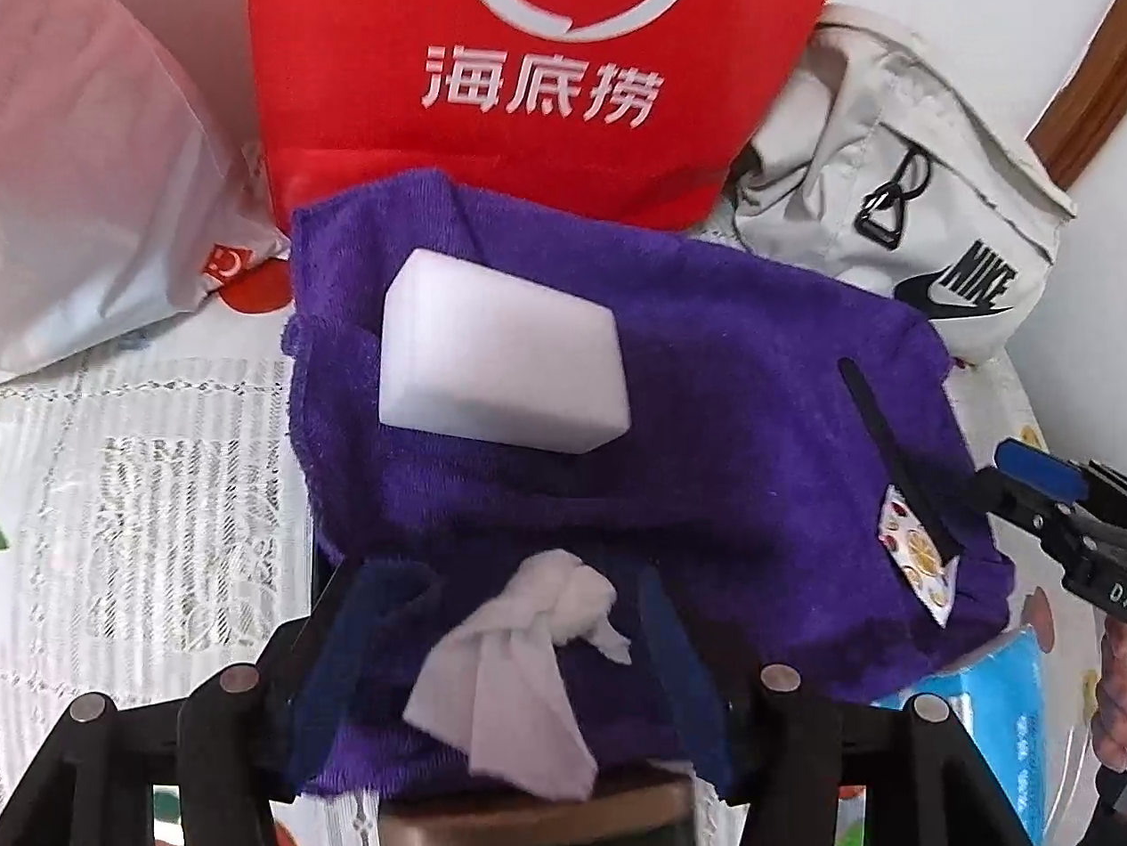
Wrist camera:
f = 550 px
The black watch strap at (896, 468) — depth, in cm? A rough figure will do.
25 cm.

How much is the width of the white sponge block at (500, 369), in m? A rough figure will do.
0.06 m.

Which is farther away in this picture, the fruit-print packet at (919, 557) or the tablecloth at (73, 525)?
The fruit-print packet.

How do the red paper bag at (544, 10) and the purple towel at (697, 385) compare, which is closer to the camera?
The red paper bag.

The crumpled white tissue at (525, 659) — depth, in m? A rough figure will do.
0.14 m.

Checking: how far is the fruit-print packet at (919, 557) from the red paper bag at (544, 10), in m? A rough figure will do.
0.29 m.

